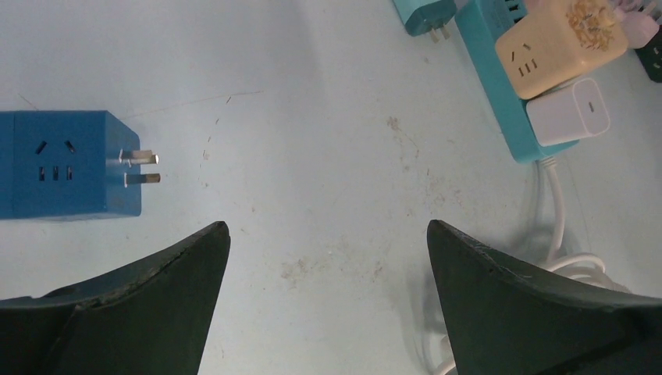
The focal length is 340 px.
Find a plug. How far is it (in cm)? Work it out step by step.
Location: (72, 156)
Edges: (80, 111), (80, 219)
Size in the image = 219 − 111 = 108 px
Physical size ≈ 6.0 cm
Depth = focal length × physical size / size in the image = 340 × 6.0 / 108 = 18.9 cm
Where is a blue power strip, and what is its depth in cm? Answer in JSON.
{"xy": [485, 19], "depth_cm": 28.9}
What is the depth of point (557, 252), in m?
0.307
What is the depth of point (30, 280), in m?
0.220
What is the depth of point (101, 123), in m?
0.188
